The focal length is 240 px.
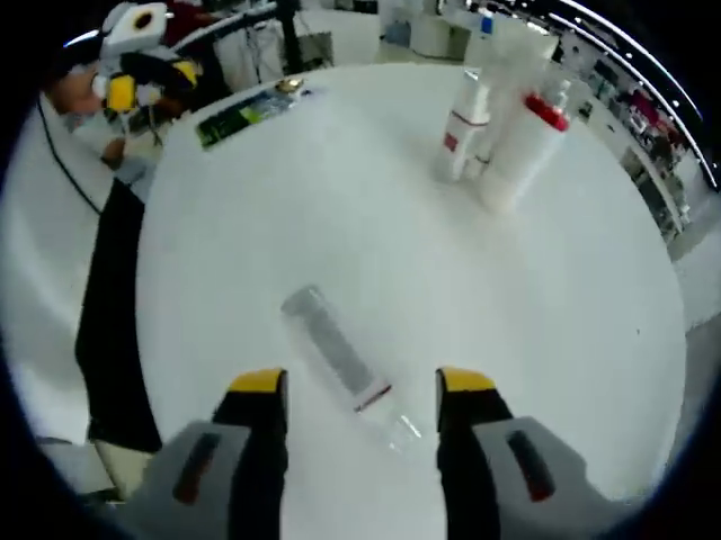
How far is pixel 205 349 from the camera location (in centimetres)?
15.4

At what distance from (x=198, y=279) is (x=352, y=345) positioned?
149 millimetres

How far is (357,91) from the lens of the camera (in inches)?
12.20

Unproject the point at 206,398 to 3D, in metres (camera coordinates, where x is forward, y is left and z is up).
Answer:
(0.138, 0.125, -0.106)

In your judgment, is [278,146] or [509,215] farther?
[278,146]

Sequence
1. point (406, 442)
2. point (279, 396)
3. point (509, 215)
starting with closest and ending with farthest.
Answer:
point (279, 396), point (406, 442), point (509, 215)

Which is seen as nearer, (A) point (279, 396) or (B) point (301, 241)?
(A) point (279, 396)

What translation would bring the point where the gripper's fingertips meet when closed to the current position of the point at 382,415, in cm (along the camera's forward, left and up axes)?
(1.4, -0.3, -4.9)

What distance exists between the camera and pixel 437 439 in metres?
0.134

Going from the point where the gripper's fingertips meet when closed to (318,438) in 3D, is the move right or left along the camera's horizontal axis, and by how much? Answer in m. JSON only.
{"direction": "left", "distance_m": 0.042}

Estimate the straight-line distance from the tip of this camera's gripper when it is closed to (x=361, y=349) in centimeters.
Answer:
3.4

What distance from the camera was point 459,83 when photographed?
0.358 meters

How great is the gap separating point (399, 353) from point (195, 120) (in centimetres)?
49.7

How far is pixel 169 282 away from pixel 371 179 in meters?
0.228

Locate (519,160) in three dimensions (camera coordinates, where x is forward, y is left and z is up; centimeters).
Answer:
(14.0, -12.3, 8.4)

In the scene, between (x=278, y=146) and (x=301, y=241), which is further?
(x=278, y=146)

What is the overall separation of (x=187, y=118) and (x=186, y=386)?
47.8 centimetres

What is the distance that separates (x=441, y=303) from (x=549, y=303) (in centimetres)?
12.0

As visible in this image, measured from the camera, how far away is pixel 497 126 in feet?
0.467

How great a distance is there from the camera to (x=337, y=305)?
0.173 metres

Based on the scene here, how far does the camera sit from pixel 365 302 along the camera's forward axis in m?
0.174

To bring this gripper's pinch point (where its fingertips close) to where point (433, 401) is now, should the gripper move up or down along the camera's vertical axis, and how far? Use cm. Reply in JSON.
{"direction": "down", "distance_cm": 4.1}

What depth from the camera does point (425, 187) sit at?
22.1 cm

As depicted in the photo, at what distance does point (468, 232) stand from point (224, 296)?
22.1 cm

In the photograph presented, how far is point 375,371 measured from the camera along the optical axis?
0.153 m

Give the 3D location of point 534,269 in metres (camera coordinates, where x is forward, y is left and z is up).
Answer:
(0.188, -0.170, -0.002)

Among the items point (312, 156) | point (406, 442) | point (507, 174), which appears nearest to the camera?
point (406, 442)
